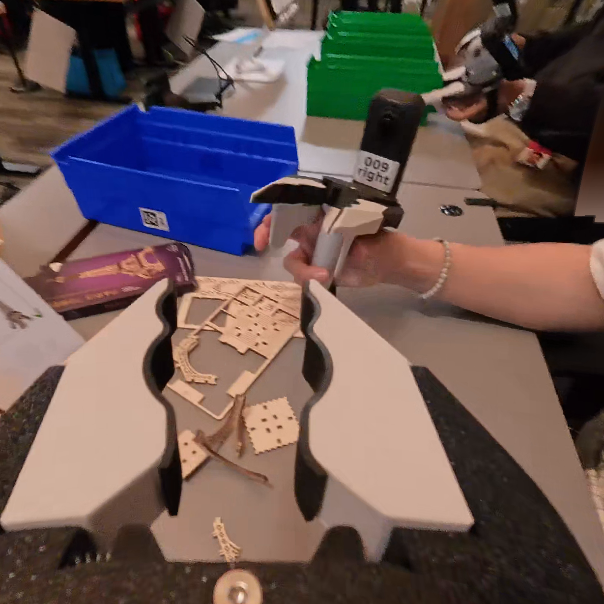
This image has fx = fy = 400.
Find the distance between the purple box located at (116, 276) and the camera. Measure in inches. Estimated at 17.8 inches.
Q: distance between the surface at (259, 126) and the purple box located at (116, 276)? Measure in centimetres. Around 32.8 centimetres.
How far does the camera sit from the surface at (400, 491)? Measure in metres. It's 0.069 metres away.
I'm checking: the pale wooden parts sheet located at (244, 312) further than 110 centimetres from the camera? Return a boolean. false
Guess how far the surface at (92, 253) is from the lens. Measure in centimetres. Its depth is about 50.6 centimetres.
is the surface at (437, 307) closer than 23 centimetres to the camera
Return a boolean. false
